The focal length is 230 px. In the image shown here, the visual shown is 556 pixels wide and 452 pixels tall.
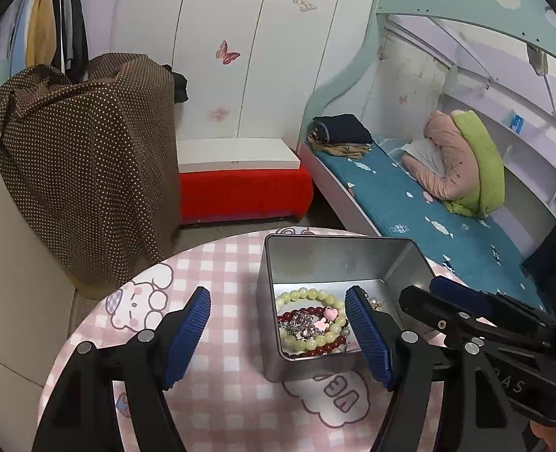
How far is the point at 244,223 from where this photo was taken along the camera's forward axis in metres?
1.304

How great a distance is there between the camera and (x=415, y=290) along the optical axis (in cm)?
12.4

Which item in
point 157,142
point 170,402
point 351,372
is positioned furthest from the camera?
point 157,142

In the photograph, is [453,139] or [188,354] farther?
[453,139]

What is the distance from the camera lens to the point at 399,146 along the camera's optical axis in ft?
4.567

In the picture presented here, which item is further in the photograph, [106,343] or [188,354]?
[106,343]

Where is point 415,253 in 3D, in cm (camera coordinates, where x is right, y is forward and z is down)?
(13.1, 19.5, 2.6)

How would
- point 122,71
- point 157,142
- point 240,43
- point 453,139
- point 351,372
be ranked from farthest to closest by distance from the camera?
point 453,139 → point 240,43 → point 157,142 → point 122,71 → point 351,372

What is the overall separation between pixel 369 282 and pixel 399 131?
1.716m

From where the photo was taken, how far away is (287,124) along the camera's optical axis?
1312 mm

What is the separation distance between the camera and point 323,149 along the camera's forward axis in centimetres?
119.9

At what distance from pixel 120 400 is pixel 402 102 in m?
1.905

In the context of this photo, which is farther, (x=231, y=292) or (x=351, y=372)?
(x=231, y=292)

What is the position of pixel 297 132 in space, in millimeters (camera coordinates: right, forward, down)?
(120, 1363, -579)

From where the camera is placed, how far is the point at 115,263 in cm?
54.7

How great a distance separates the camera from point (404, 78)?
1.215 metres

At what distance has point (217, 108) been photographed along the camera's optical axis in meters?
1.127

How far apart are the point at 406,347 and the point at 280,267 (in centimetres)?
14.0

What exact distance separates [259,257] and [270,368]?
124mm

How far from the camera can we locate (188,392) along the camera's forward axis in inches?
5.18

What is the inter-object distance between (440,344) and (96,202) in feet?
2.331

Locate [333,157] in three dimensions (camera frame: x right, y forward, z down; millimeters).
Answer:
(293, 1178, -362)

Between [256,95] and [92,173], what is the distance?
99.1cm
